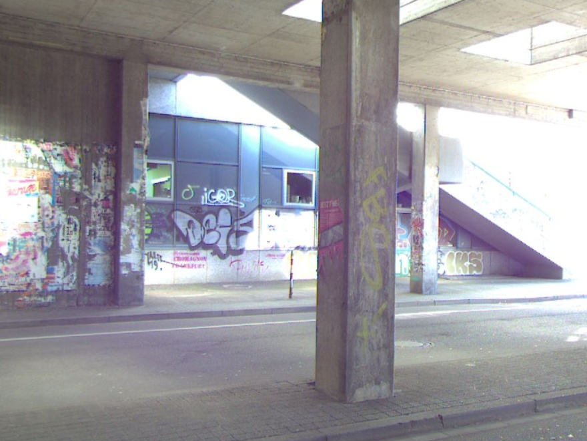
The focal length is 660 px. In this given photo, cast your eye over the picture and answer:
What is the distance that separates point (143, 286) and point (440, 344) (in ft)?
29.6

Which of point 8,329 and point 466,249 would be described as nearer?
point 8,329

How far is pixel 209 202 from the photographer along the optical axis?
17169 mm

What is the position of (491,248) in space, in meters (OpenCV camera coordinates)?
(6.69, 0.91, 21.64)

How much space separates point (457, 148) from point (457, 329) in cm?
1233

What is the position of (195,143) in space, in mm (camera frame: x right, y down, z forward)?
(-2457, -1874, 16982)

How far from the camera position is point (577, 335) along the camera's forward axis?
29.5 ft

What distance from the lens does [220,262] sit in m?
17.3

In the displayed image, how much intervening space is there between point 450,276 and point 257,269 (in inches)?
218

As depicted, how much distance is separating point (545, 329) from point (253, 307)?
5.41 m

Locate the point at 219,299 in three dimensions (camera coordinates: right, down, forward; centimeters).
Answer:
(-144, 152, 1320)

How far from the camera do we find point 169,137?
16734mm

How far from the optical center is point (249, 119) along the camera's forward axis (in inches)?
693

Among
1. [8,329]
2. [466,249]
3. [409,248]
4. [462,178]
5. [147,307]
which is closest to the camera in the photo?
[8,329]

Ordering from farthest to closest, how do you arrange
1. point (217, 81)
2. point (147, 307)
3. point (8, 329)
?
point (217, 81) → point (147, 307) → point (8, 329)

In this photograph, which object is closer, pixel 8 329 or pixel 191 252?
pixel 8 329

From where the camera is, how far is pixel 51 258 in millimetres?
12174

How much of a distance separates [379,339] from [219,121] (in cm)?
1001

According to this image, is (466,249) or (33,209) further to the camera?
(466,249)

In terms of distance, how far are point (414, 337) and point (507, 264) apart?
1429 cm

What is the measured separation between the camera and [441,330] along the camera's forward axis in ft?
31.1

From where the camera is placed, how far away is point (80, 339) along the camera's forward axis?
8944 mm

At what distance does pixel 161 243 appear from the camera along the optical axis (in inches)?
656
